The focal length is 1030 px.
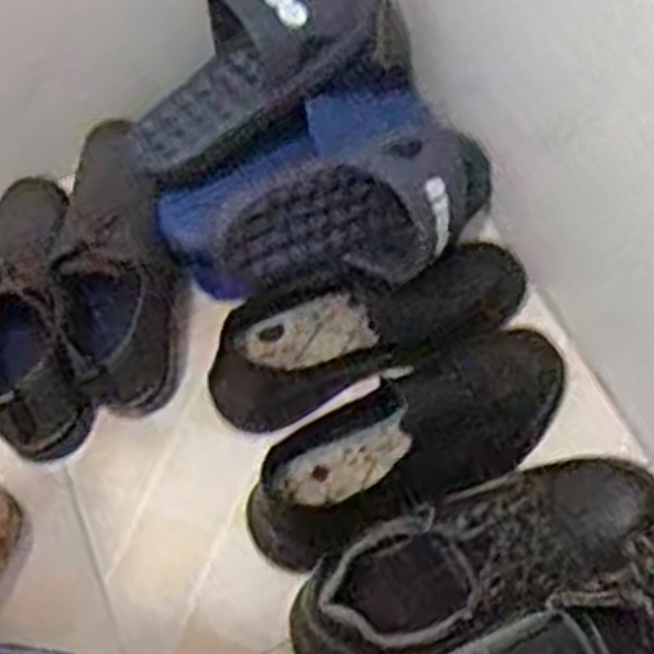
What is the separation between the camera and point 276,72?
2.735 feet

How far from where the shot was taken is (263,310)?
34.03 inches

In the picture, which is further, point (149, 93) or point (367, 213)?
point (149, 93)

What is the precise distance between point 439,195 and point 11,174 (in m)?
0.423

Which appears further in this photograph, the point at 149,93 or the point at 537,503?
the point at 149,93

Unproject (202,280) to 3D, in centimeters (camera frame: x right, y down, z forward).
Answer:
(-9.9, -3.8, 82.8)

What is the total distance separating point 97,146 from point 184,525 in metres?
0.354

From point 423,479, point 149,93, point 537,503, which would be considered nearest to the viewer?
point 537,503

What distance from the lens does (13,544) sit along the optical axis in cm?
80.9

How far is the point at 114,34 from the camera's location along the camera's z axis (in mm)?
893

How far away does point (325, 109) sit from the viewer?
32.34 inches

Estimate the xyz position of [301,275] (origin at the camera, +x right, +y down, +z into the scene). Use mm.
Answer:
(-21, -44, 856)

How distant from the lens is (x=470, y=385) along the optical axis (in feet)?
2.771

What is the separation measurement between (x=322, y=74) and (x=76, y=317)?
278mm

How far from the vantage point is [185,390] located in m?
0.869

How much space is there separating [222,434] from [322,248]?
0.170 meters

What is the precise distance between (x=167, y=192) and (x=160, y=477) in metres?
0.230

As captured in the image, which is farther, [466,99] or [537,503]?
[466,99]

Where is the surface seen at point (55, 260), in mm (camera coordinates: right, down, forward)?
(-221, -55, 844)

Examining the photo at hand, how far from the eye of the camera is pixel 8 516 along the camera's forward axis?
0.815 m

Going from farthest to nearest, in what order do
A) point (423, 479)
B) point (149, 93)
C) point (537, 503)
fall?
point (149, 93) → point (423, 479) → point (537, 503)

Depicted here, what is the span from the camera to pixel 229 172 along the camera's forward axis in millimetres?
832

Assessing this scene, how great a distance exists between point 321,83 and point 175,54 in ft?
0.553
